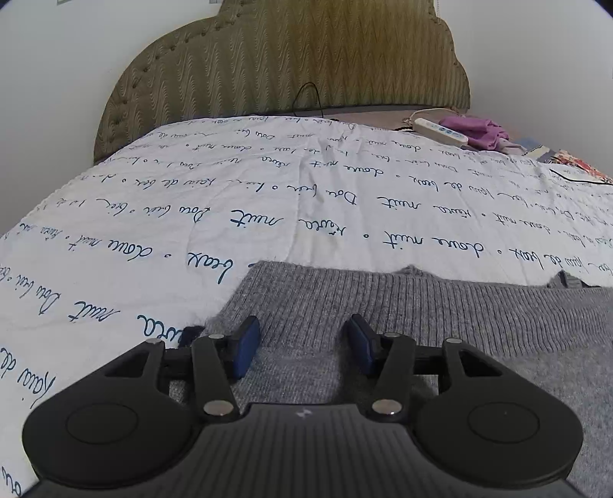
From the camera's point of view, how much farther is the spot at (322,72) than the spot at (367,303)? Answer: With the spot at (367,303) set to zero depth, the spot at (322,72) sits at 26.4in.
Estimate how far from the lens the spot at (161,76) is. Answer: The spot at (161,76) appears at a camera distance of 22.2in.
how much behind the spot at (224,33) is the spot at (397,91) Answer: The spot at (397,91) is farther from the camera than the spot at (224,33) by 19.2in.
Judging by depth only, is the spot at (476,111) nearer to the viewer than the spot at (481,55)? Answer: no
What's the straight distance from the spot at (367,303) over to the spot at (397,91)? Answer: As the crow flies, the spot at (367,303) to the spot at (397,91) is 49.0in.
